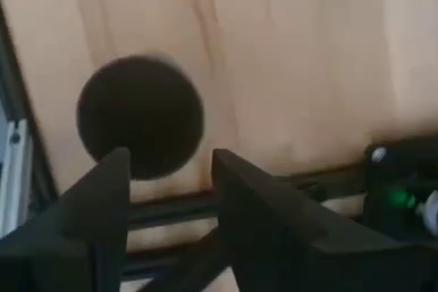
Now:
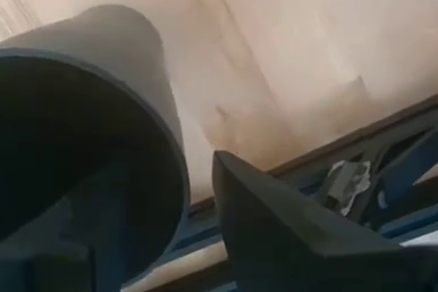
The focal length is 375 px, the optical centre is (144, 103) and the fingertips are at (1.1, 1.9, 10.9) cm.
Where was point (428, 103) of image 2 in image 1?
[324, 170]
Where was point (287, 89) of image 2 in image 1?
[248, 138]
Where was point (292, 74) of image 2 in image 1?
[253, 130]
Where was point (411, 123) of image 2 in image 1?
[311, 177]
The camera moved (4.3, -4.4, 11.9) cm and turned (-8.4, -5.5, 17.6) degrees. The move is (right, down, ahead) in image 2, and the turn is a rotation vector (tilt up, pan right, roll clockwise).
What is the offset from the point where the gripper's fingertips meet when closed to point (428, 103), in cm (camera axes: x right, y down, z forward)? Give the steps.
Match in image 1: (324, 170)
Lens distortion: small
With the camera's turn undone = (324, 170) rotated by (8.4, 5.5, -17.6) degrees = (373, 51)
Shift in x = 373 - 428 = -55 px
Pixels from centre = 373 - 144 = 229 px
Depth = (focal length × move right - pixels from centre × move ahead) / shift = (375 × 4.3 - 229 × 11.9) / (-55) = (1612.5 - 2725.1) / (-55) = -1112.6 / (-55) = 20.2 cm
Right of the camera ≈ 15.5 cm
Down from the camera ≈ 0.0 cm
From the fingertips = (right, down, depth) - fingertips = (15.5, 0.0, 20.2) - (1.1, 1.9, 10.9) = (14.4, -1.9, 9.3) cm
Between the fingers? no
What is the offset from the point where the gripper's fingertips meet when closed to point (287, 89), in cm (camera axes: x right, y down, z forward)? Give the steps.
Match in image 1: (248, 138)
Lens distortion: small
With the camera's turn undone = (248, 138) rotated by (8.4, 5.5, -17.6) degrees = (285, 44)
Shift in y = 44 - 89 = -45 px
Pixels from centre = 44 - 103 = -59 px
Depth = (focal length × move down - pixels from centre × move ahead) / shift = (375 × (-4.4) - (-59) × 11.9) / (-45) = (-1650 - (-702.1)) / (-45) = -947.9 / (-45) = 21.1 cm
Right of the camera = (x - centre x) × depth / focal length = (287 - 144) × 21.1 / 375 = 8.0 cm
Down from the camera = (y - centre y) × depth / focal length = (89 - 103) × 21.1 / 375 = -0.8 cm
From the fingertips = (right, down, depth) - fingertips = (8.0, -0.8, 21.1) - (1.1, 1.9, 10.9) = (6.9, -2.7, 10.2) cm
Between the fingers? no
